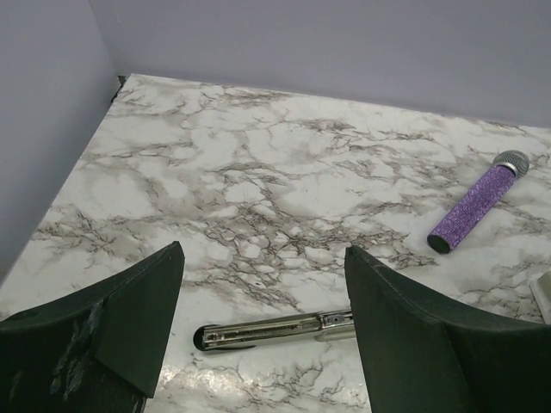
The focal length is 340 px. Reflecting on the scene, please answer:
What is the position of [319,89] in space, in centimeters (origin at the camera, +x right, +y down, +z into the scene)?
(8.1, -23.1, 64.4)

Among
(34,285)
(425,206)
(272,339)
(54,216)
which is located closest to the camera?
(272,339)

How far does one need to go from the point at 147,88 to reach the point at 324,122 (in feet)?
1.106

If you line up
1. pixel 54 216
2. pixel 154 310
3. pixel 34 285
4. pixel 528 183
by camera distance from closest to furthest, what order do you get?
1. pixel 154 310
2. pixel 34 285
3. pixel 54 216
4. pixel 528 183

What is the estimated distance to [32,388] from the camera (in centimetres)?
6.1

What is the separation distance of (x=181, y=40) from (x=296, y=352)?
0.548 meters

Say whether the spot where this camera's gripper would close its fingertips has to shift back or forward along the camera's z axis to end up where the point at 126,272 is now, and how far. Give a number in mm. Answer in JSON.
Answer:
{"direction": "back", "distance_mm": 40}

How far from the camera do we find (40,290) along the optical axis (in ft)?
1.328

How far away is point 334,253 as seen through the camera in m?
0.461

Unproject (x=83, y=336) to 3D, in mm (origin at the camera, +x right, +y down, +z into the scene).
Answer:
(-43, 28, 73)

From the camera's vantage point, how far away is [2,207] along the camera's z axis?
16.95 inches

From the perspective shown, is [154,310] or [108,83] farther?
[108,83]

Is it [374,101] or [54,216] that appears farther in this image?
[374,101]

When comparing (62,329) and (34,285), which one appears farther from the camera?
(34,285)

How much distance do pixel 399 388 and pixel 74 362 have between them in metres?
0.076

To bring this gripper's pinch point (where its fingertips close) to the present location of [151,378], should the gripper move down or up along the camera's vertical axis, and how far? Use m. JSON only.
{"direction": "down", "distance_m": 0.038}

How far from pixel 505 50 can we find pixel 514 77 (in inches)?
2.32

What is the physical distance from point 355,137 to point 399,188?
12.5 cm

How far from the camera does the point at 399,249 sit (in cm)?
47.1

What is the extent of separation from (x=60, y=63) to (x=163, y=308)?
54.7 cm

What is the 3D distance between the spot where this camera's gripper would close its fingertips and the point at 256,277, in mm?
293

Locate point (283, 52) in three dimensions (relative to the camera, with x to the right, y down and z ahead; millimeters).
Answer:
(10, -280, 594)

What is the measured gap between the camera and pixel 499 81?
587 mm

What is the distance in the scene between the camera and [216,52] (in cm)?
60.7

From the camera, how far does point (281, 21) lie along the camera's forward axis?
0.551 meters

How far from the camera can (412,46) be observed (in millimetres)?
559

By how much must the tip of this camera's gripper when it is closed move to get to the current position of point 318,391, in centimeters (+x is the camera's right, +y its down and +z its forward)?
(5.1, 17.9, 21.5)
